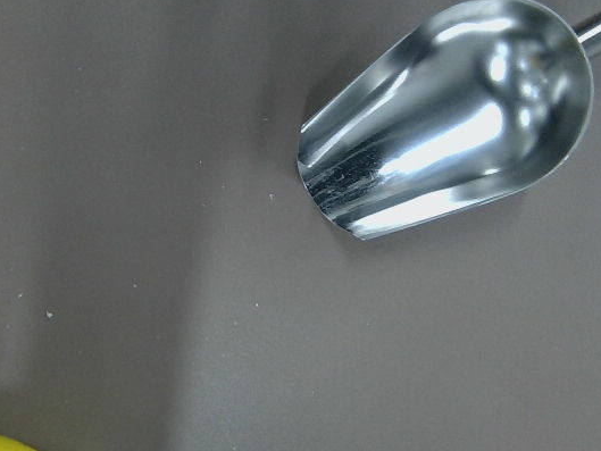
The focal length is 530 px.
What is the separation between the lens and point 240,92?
0.948 feet

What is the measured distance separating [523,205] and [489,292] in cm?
5.4

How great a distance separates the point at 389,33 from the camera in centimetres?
28.9

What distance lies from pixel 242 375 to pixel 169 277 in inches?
2.78

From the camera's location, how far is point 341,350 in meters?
0.307

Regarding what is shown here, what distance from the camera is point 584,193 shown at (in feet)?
0.996

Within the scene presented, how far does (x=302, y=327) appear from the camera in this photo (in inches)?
11.98

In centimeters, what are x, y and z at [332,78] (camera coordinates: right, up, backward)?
(1.8, 8.1, -29.0)

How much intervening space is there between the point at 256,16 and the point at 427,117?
4.26 inches

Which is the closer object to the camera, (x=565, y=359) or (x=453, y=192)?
(x=453, y=192)

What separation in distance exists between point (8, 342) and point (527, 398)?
303mm

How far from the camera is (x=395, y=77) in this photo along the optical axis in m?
0.271

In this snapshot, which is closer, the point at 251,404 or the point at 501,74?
the point at 501,74

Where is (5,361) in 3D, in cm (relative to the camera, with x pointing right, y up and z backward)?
(-17.0, -7.9, -30.0)

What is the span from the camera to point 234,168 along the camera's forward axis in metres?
0.293

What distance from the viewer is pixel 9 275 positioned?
0.295m

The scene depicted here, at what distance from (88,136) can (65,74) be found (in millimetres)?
36

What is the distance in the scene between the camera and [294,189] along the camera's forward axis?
296mm

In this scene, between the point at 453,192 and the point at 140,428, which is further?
the point at 140,428

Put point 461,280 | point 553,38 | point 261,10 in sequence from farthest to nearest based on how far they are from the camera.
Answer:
point 461,280, point 261,10, point 553,38

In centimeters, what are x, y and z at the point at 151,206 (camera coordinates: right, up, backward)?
(-8.4, 1.1, -29.4)

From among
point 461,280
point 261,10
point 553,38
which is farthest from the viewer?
point 461,280

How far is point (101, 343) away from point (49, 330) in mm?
31
